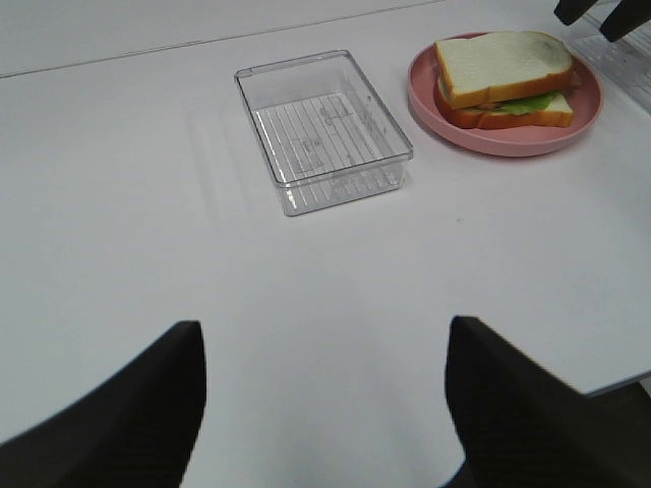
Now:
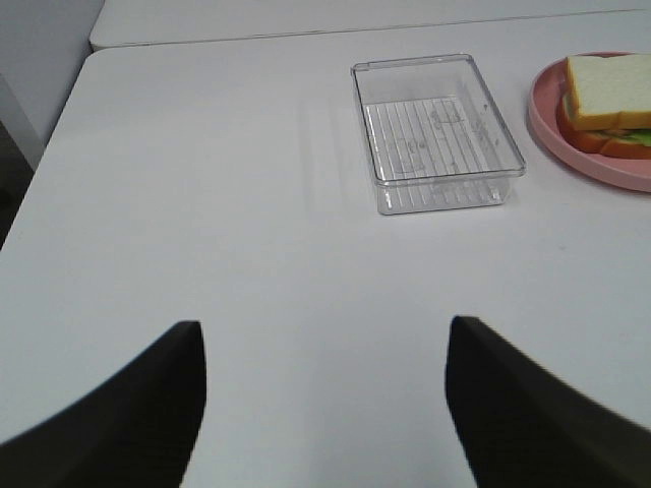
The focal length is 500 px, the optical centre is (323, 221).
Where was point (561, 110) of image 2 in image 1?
[438, 92]
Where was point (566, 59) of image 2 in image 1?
[434, 44]
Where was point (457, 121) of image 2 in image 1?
[346, 115]
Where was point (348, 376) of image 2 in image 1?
[280, 383]
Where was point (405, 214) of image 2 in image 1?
[311, 212]
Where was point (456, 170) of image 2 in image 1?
[352, 162]
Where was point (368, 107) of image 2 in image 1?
[258, 112]
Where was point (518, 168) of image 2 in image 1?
[407, 152]
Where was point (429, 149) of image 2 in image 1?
[324, 146]
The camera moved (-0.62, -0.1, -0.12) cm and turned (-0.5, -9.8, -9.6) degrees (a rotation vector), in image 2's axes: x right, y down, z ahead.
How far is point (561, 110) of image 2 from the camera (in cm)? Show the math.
In image 1: (438, 92)
Lens distortion: small
Without the rotation = (438, 92) rotated by (0.5, 9.8, 9.6) degrees = (555, 109)
Parallax in x = 555 - 561 = -6 px, too small to triangulate
Depth by eye ≈ 52.8 cm
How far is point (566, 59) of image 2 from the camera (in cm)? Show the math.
In image 1: (434, 44)
Lens distortion: small
Without the rotation = (434, 44) rotated by (0.5, 9.8, 9.6) degrees = (559, 58)
Parallax in x = 559 - 566 = -7 px, too small to triangulate
Depth by eye ≈ 57.2 cm
